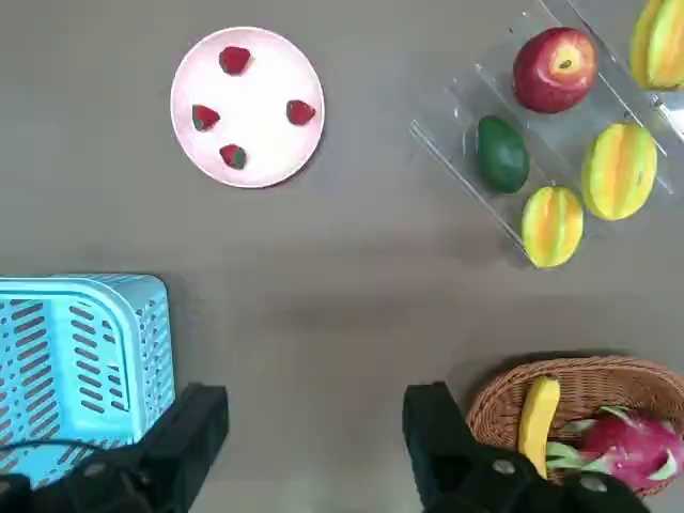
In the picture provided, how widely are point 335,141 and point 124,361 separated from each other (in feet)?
1.216

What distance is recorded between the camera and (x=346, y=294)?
1.998ft

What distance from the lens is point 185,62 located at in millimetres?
523

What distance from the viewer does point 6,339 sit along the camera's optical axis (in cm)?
52.7

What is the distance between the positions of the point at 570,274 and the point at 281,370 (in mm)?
455

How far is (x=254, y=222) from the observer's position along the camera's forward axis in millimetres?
585

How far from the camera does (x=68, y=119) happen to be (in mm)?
551

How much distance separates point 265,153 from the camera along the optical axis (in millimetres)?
556

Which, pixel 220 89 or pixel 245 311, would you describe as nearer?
pixel 220 89

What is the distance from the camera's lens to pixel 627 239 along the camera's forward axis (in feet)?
1.958

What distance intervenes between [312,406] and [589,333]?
0.440 m

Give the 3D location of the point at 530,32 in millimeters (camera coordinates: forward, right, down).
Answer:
(537, 243, -300)

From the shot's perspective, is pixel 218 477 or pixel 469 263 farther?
pixel 218 477

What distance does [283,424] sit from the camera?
653 mm

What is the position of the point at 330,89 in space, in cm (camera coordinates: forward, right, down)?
(54.9, -1.9, -22.9)

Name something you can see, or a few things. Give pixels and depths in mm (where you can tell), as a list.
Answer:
- green fruit (502,154): 489 mm
- blue basket (76,352): 616 mm
- clear display platform (450,128)
- red apple (555,70): 400 mm

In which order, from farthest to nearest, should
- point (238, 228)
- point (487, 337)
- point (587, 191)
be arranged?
point (487, 337) > point (238, 228) > point (587, 191)

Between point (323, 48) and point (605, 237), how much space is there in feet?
1.568
